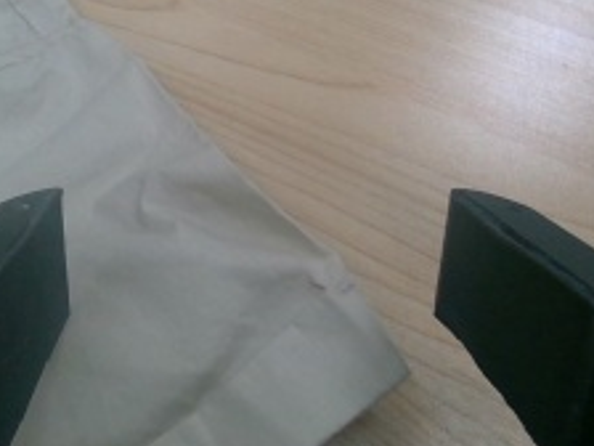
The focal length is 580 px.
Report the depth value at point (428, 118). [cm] It's roughly 16.3 centimeters from the lens.
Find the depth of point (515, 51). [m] It's about 0.182 meters away.
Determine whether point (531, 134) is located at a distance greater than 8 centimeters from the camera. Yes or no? Yes
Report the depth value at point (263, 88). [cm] Close to 16.0 centimeters.
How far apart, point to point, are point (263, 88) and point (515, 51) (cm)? About 7.8 centimeters.
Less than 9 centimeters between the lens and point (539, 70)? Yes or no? No
